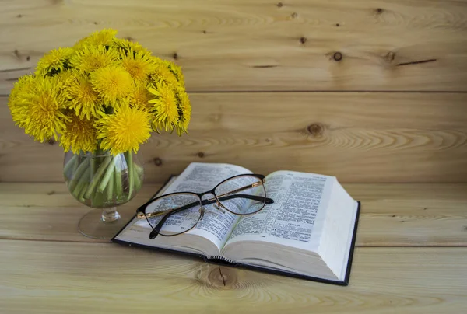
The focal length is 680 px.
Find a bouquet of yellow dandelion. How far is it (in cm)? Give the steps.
Pixel: (100, 110)
Edge pixels: (41, 141), (173, 64)
Apparent size = √((173 - 41)² + (141 - 64)²) = 153 px
Physical size ≈ 16.2 cm
Depth = focal length · physical size / apparent size = 680 · 16.2 / 153 = 72.0 cm
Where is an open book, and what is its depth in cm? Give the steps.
Pixel: (266, 232)
Edge pixels: (133, 218), (355, 232)
Apparent size = √((355 - 133)² + (232 - 218)²) = 222 px
Physical size ≈ 24.8 cm
Depth = focal length · physical size / apparent size = 680 · 24.8 / 222 = 76.0 cm
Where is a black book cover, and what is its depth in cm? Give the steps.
Pixel: (251, 266)
Edge pixels: (110, 241), (351, 264)
Apparent size = √((351 - 110)² + (264 - 241)²) = 242 px
Physical size ≈ 26.7 cm
Depth = focal length · physical size / apparent size = 680 · 26.7 / 242 = 75.0 cm
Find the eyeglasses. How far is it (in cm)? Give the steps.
Pixel: (194, 204)
Edge pixels: (138, 218), (265, 190)
Apparent size = √((265 - 138)² + (218 - 190)²) = 130 px
Physical size ≈ 15.5 cm
Depth = focal length · physical size / apparent size = 680 · 15.5 / 130 = 81.1 cm
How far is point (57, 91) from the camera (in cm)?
69.1
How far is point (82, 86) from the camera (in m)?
0.697
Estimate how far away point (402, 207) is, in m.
0.866
